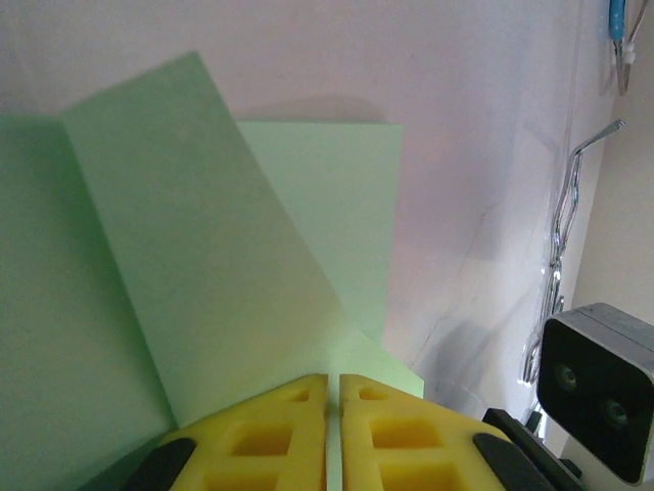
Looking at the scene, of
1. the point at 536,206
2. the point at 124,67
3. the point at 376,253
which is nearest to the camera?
the point at 124,67

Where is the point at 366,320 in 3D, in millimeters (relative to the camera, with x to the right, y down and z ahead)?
(11, 21, 112)

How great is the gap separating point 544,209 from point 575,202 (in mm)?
79

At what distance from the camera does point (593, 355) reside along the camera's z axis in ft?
0.423

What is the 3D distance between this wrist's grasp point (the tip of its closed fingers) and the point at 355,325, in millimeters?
20

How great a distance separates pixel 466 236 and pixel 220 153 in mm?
124

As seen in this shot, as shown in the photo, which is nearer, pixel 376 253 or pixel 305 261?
pixel 305 261

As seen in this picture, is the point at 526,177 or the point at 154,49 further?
the point at 526,177

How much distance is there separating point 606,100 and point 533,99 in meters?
0.280

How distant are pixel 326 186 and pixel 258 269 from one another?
25 mm

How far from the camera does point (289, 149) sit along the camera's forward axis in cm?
7.7

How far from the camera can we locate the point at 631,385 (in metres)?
0.121

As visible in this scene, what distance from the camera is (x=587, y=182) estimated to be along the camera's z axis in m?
0.422

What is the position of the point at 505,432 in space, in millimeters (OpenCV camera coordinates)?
(76, 79, 169)

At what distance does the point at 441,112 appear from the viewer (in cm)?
12.4

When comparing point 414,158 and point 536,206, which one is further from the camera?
point 536,206

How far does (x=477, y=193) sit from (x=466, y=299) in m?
0.048

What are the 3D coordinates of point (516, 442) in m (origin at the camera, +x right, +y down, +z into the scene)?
(0.078, 0.081, 0.163)

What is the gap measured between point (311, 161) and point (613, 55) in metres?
0.439

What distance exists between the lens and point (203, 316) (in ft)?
0.225

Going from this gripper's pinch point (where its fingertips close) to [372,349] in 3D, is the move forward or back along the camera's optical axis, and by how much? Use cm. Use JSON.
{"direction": "forward", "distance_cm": 2.4}

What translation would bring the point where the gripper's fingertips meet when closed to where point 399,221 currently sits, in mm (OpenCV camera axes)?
(19, -42, 23)

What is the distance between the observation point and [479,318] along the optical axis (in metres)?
0.204

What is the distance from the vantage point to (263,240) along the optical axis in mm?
76

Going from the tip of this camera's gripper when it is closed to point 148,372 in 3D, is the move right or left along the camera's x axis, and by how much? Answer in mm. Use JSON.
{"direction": "left", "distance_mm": 30}

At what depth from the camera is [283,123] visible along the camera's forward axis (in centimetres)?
7.5

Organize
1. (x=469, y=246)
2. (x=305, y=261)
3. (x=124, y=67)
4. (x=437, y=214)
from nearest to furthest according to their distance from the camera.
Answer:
1. (x=124, y=67)
2. (x=305, y=261)
3. (x=437, y=214)
4. (x=469, y=246)
